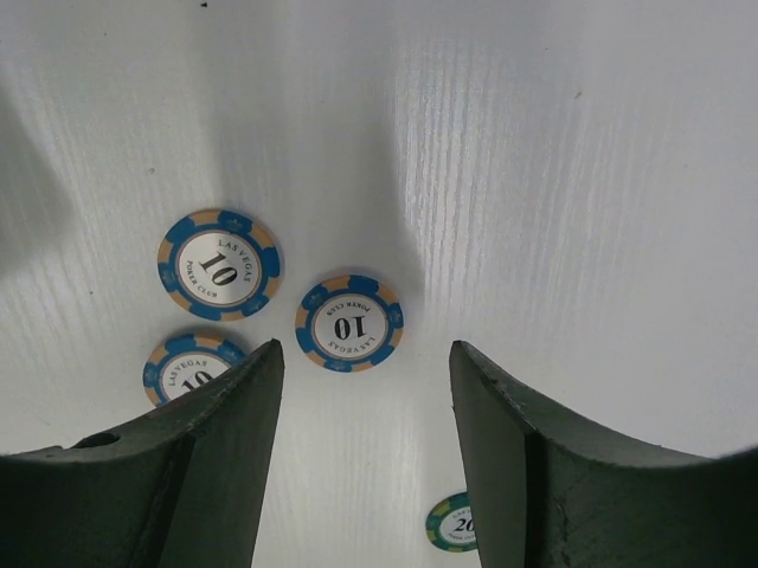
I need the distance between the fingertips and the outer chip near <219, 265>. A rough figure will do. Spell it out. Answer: Fifty-eight millimetres
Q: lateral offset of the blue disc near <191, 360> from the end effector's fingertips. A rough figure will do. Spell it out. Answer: Left by sixty-four millimetres
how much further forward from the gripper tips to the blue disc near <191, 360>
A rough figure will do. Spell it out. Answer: Eight millimetres
